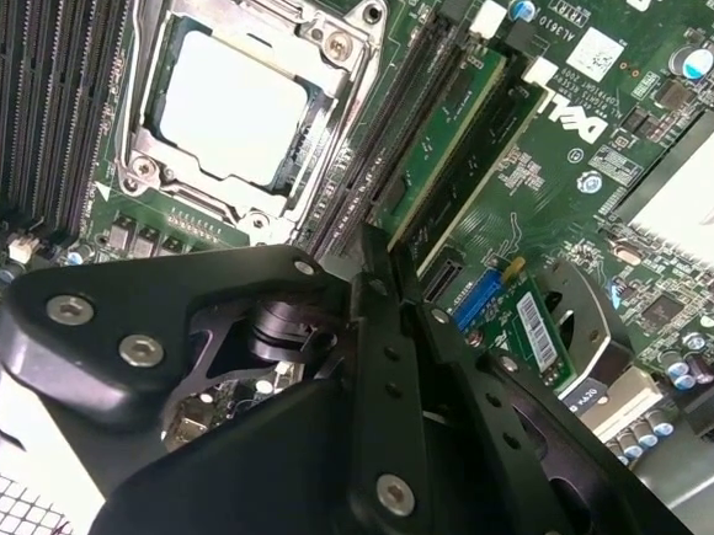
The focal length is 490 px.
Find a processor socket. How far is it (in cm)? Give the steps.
Position in the image: (256, 83)
Opposite edges: (150, 53), (347, 133)
Span in the image = sqrt((347 - 150)^2 + (133 - 53)^2) = 213 px
True span: about 7.0 cm
Depth = focal length * true span / span in the image = 490 * 7.0 / 213 = 16.1 cm
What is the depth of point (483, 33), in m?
0.134
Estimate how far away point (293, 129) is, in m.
0.166
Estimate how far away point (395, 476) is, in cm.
6.8
